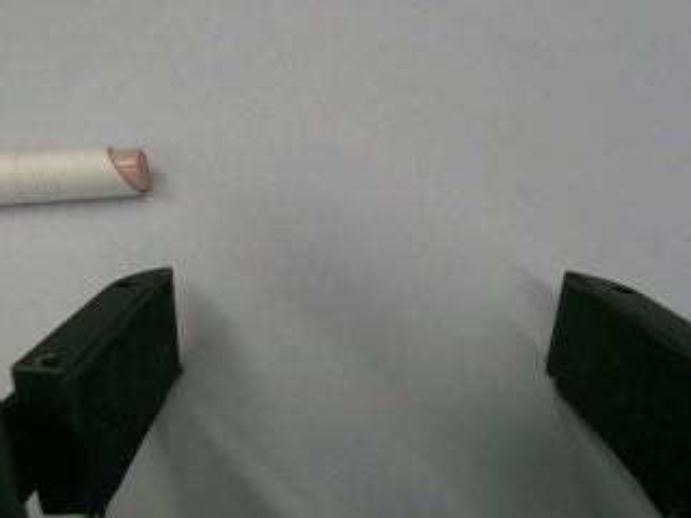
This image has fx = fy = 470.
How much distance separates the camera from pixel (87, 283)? Somewhere near 10.6 centimetres.
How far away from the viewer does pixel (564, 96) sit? It's about 14.5 centimetres away.
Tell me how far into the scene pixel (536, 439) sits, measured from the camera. Pixel (536, 439) sits about 9.8 centimetres away.
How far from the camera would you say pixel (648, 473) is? The depth is 7.0 centimetres.
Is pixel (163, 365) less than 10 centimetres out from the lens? yes
